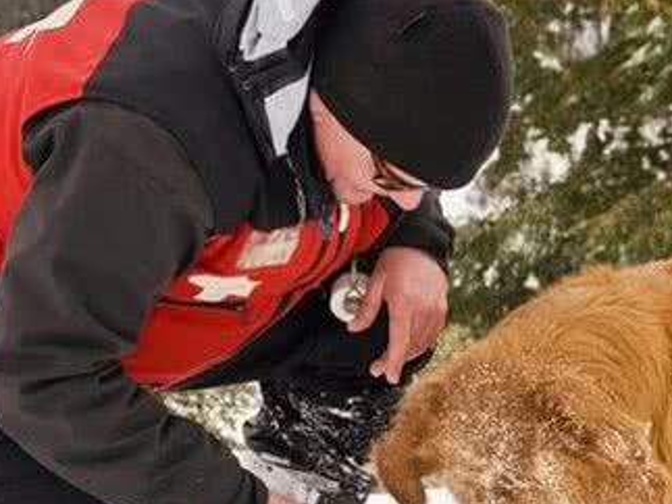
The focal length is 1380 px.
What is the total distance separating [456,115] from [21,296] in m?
0.82

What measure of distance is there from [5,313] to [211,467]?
0.49 metres

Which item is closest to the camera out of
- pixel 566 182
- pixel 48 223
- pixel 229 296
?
pixel 48 223

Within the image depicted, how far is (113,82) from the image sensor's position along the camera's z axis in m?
2.49

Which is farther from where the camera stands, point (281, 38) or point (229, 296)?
point (229, 296)

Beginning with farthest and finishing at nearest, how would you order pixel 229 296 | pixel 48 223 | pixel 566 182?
pixel 566 182 > pixel 229 296 > pixel 48 223

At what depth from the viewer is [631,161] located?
12629mm

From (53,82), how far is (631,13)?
9556 millimetres

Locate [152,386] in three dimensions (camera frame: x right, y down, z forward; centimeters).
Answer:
(-42, 31, 321)

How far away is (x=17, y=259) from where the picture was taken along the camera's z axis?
7.86ft

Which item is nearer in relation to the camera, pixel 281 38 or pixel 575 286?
pixel 281 38

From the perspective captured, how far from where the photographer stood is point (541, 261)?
12.4 metres

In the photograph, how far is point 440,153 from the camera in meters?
2.49

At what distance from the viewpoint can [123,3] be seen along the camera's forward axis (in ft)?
9.06

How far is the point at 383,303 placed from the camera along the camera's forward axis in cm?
340

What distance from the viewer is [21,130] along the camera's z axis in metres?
2.59

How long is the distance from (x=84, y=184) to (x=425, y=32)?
64 cm

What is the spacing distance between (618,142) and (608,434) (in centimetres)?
1050

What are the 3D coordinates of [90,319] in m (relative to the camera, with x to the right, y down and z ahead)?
(-0.42, 0.12, 2.41)

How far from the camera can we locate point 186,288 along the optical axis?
9.34 feet

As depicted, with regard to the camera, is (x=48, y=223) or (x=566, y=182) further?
(x=566, y=182)

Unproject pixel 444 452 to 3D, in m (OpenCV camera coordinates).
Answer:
(0.22, 0.41, 2.83)

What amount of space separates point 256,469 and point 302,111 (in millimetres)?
1323
